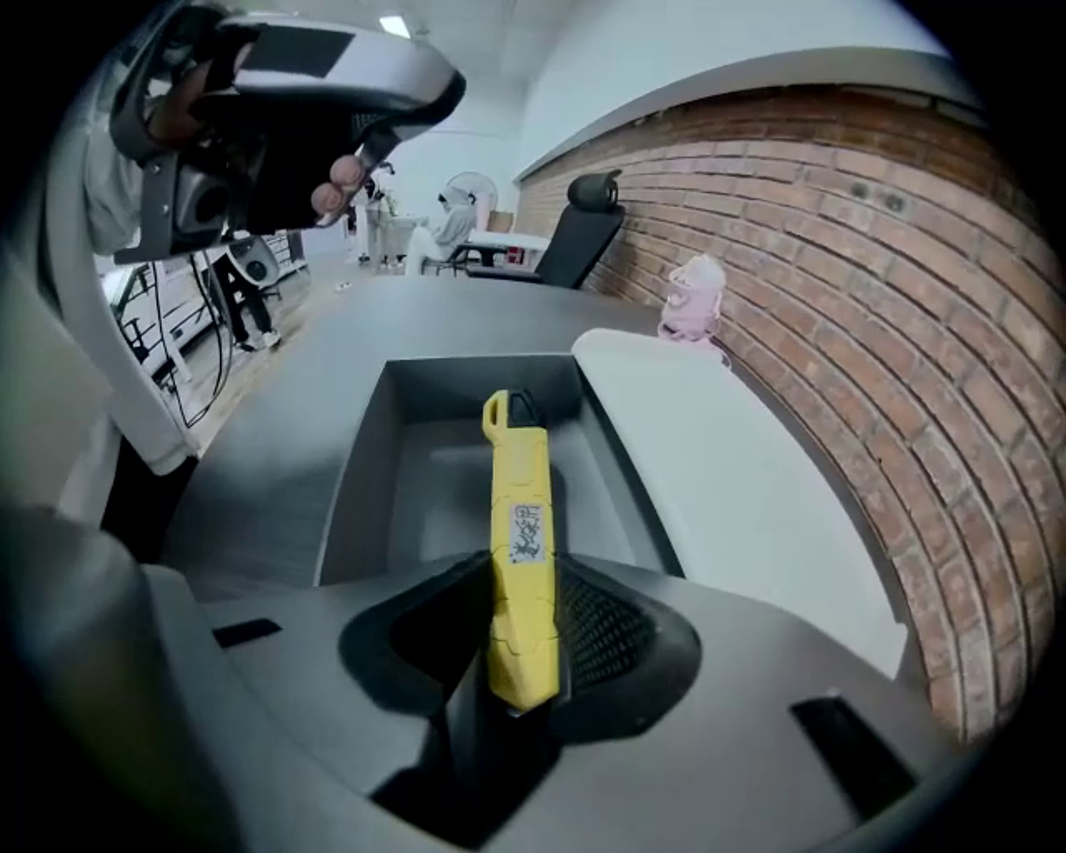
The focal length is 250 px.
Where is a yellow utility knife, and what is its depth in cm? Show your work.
Pixel: (518, 502)
Endpoints: (489, 551), (554, 550)
Apparent size = √((554 − 489)² + (551 − 550)²) = 65 px
True size ≈ 2.8 cm
Distance = focal length × true size / apparent size = 250 × 2.8 / 65 = 10.8 cm
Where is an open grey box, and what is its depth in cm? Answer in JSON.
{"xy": [358, 485], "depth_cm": 10.1}
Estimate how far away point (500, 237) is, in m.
1.194
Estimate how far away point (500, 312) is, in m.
0.371
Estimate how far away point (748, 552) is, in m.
0.072
